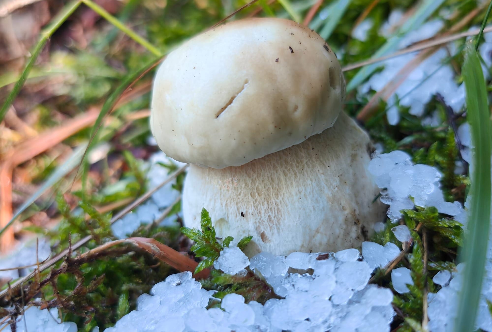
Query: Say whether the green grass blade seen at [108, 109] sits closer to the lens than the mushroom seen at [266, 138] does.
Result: no
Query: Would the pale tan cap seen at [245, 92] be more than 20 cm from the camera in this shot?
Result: no
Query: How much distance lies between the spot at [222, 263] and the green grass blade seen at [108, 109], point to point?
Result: around 7.2 cm
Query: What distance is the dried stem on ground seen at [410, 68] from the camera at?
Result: around 15.0 cm
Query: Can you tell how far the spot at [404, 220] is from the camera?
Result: around 10.8 cm
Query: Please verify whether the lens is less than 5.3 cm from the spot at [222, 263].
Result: no
